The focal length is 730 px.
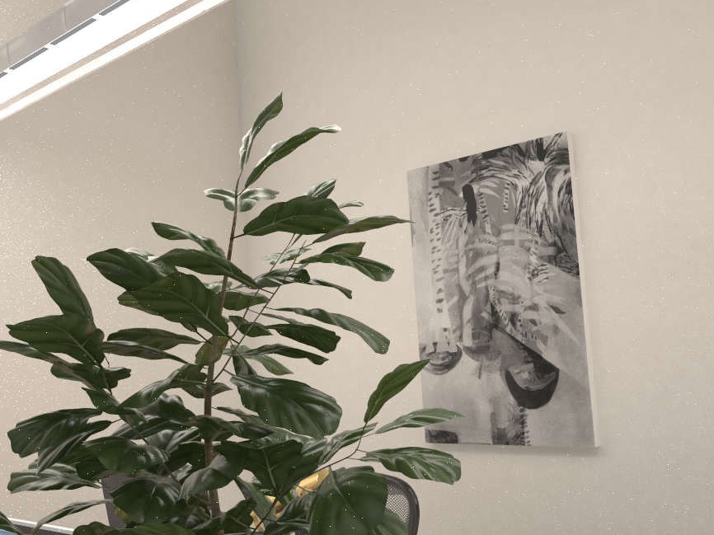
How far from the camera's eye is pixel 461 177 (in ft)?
10.1

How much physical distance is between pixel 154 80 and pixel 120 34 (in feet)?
5.50

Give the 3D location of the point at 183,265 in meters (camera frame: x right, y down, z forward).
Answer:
(-0.17, 0.00, 0.71)

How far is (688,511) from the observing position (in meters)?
2.49

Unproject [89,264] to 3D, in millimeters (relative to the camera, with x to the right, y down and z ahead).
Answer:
(-1160, -14, 3152)

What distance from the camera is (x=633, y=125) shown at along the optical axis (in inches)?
106

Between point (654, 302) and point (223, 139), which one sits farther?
point (223, 139)

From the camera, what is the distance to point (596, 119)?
110 inches

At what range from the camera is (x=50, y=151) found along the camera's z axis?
308 centimetres

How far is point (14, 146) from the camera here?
9.71ft

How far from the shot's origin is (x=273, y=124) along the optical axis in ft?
12.6

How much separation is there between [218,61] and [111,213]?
3.74ft

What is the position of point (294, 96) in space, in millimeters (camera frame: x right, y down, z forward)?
(-318, -874, 3764)

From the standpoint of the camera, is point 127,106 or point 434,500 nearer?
point 434,500

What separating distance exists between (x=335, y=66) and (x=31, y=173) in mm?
1495

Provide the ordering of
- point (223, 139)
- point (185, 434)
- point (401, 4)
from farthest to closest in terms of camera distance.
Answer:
point (223, 139)
point (401, 4)
point (185, 434)

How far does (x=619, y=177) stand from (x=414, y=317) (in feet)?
3.39

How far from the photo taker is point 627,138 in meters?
2.71

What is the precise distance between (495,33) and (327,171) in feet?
3.33

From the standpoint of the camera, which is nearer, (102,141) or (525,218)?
(525,218)

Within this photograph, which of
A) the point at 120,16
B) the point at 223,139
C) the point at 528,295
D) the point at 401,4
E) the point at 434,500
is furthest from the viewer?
the point at 223,139

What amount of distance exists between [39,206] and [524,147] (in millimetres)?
1983

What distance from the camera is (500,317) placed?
292 centimetres
